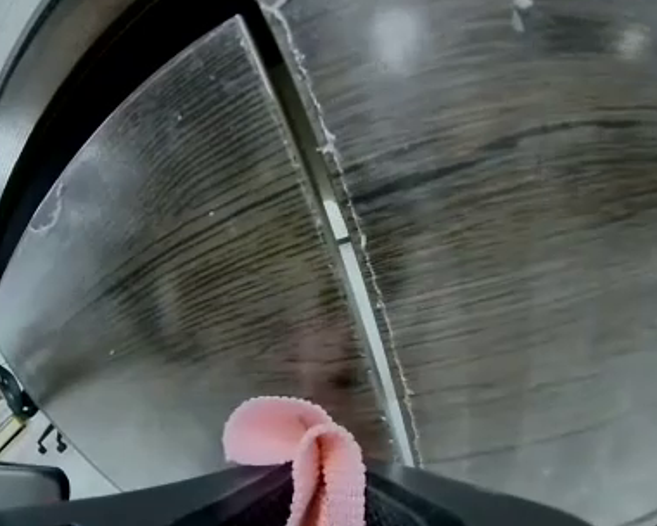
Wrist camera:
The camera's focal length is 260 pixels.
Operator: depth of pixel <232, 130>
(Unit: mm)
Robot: About 76mm
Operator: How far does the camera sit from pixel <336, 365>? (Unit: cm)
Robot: About 9.3cm
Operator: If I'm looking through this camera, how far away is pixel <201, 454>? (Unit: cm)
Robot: About 12.7cm
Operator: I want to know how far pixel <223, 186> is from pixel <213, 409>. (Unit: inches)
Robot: About 4.1in
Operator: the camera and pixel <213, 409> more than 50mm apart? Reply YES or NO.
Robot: YES
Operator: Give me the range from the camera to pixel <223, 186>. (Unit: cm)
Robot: About 8.1cm
